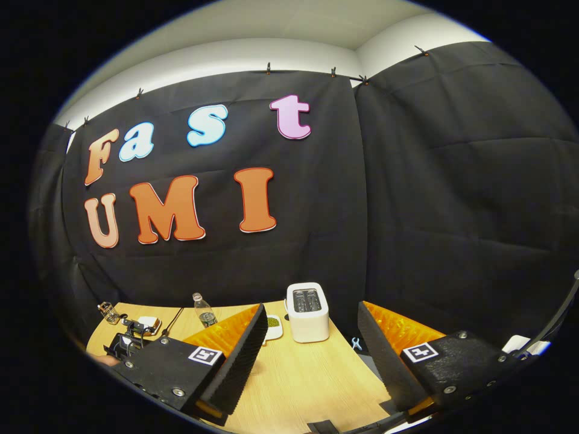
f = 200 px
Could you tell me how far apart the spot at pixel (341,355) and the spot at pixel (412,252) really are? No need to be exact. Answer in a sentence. The straight-line distance between the spot at pixel (341,355) and the spot at pixel (412,252) is 48 cm.
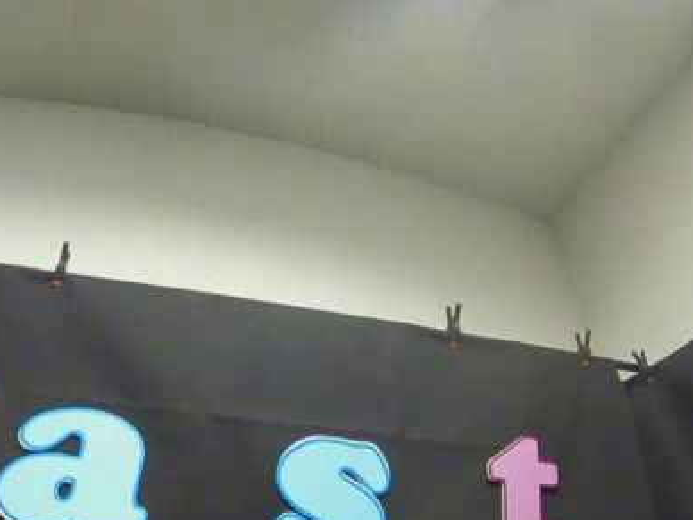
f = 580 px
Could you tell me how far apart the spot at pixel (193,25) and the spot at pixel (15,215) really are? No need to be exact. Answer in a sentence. The straight-line distance between the spot at pixel (193,25) and the spot at pixel (15,215) is 116 cm.
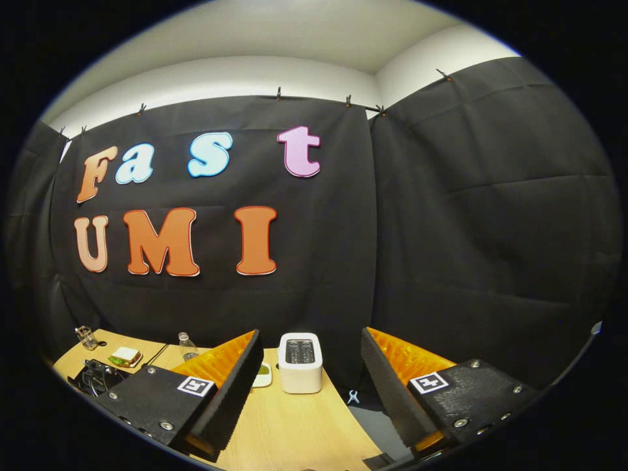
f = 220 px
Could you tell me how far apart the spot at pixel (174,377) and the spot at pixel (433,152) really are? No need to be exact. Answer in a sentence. The straight-line distance between the spot at pixel (174,377) and the spot at pixel (433,152) is 87 cm.
